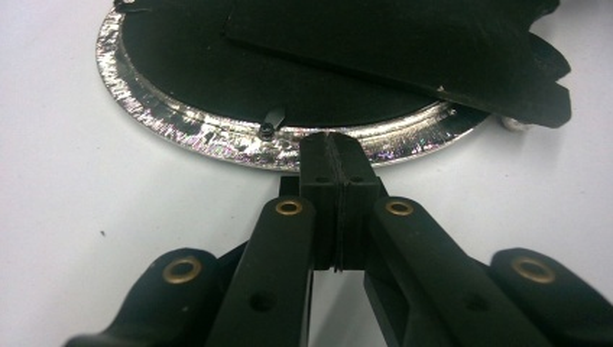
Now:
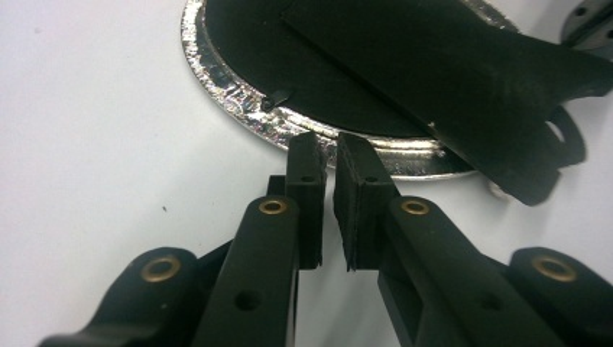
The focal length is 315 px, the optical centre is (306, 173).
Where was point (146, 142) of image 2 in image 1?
[90, 159]
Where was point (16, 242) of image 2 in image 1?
out of view
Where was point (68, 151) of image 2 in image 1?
out of view
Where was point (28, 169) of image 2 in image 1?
out of view
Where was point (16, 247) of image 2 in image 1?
out of view
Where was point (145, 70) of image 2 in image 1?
[93, 75]
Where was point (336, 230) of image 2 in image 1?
hidden
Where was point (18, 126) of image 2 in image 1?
out of view
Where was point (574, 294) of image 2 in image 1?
on the gripper
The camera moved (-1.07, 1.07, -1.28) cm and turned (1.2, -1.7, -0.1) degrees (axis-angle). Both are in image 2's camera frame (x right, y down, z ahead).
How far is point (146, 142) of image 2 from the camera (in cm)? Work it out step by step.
Same point in image 1: (90, 159)
Lens distortion: small
With the camera's turn undone = (90, 159) rotated by (-1.2, 1.7, 0.1) degrees = (104, 165)
Parallax in x = 104 - 146 = -42 px
Pixels from centre = 104 - 306 = -202 px
Depth = (focal length × move right - pixels from centre × move ahead) / parallax = (315 × (-1.07) - (-202) × (-1.28)) / (-42) = (-337.05 - 258.56) / (-42) = -595.61 / (-42) = 14.2 cm
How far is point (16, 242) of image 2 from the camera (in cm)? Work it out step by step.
Same point in image 1: out of view, so can't triangulate
Estimated depth ≈ 12.0 cm
